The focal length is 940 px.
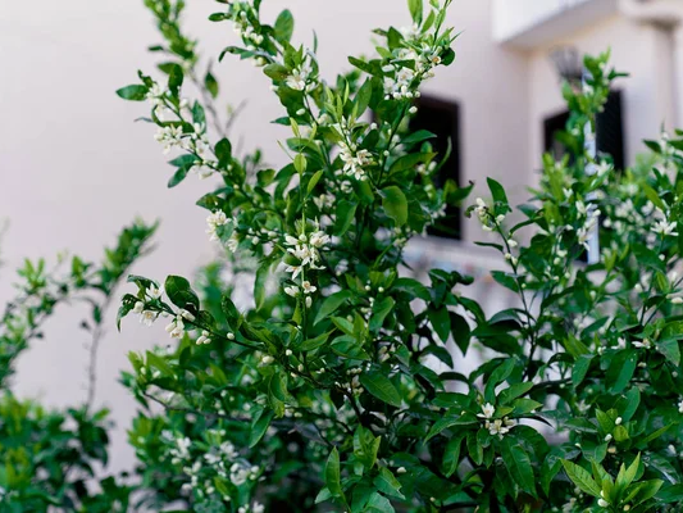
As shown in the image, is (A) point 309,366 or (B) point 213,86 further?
(B) point 213,86

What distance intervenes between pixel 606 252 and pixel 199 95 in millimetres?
3872

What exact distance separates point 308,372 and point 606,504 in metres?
0.48

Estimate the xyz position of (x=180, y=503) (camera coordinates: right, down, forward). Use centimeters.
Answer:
(-55, 84, 321)

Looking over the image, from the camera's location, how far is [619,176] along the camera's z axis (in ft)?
10.4

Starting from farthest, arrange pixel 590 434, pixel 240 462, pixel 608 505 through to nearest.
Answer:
pixel 240 462, pixel 590 434, pixel 608 505

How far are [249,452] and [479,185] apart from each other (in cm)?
563

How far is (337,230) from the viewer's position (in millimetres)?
1664

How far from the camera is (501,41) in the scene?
8255mm

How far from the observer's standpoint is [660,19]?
7.66m

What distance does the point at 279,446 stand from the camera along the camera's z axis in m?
2.57

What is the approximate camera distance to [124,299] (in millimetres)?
1364

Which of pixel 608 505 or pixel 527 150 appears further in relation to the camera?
pixel 527 150

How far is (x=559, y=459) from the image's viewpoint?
4.91 ft

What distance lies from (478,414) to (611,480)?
25 centimetres

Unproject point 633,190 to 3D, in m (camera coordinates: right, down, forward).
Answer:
(0.78, -0.18, 2.51)

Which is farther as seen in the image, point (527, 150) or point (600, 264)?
point (527, 150)

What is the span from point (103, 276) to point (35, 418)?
69 cm

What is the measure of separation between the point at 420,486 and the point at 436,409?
0.16 metres

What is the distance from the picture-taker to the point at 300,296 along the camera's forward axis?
148 centimetres

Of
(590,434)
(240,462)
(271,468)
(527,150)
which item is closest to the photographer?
(590,434)

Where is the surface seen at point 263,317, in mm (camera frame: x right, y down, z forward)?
(-162, 126, 1948)

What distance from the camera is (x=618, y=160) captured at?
7.78 metres
